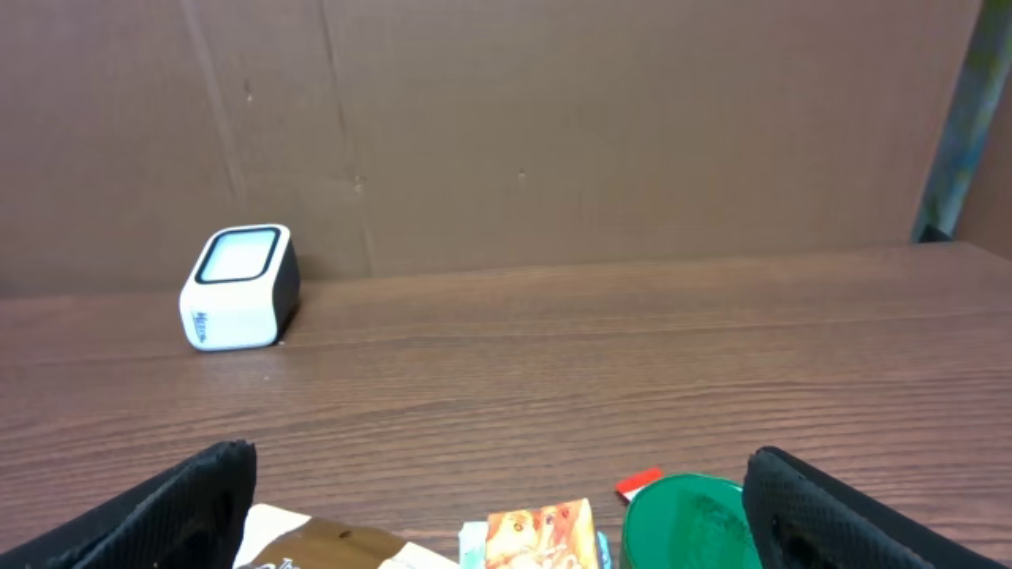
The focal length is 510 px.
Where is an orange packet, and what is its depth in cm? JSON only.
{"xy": [543, 538], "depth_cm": 23.0}
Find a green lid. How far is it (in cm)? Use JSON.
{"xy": [687, 527], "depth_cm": 19.5}
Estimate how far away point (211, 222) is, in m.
0.623
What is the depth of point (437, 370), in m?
0.446
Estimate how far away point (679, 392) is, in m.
0.393
